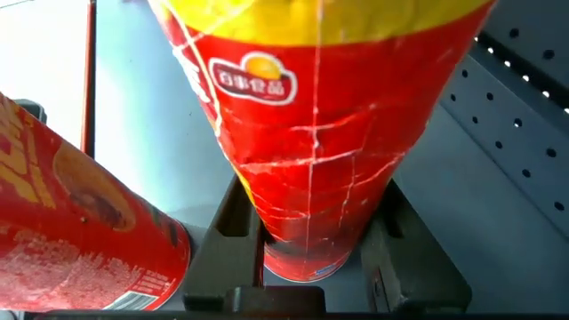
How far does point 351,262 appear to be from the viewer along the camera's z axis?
0.180 meters

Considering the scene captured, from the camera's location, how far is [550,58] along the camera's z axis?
0.173m

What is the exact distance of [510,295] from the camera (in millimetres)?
166

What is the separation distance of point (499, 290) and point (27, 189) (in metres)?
0.231

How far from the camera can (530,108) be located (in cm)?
17.2

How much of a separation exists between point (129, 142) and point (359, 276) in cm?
21.6

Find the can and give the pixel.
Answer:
[310, 160]

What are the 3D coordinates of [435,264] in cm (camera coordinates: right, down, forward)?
(4.0, 2.7, 7.5)

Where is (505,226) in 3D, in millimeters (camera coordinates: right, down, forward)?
(143, 43, 186)

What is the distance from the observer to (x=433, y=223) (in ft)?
0.628

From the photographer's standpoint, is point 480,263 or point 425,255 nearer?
point 425,255

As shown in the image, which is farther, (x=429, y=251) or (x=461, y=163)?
(x=461, y=163)

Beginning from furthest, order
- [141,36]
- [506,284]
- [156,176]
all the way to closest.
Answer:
[141,36] > [156,176] > [506,284]

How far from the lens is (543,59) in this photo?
0.576ft

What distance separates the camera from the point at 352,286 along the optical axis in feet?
0.570

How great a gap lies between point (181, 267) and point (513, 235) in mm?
210

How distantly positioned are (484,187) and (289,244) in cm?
17.4

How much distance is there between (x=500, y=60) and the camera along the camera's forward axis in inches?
7.62
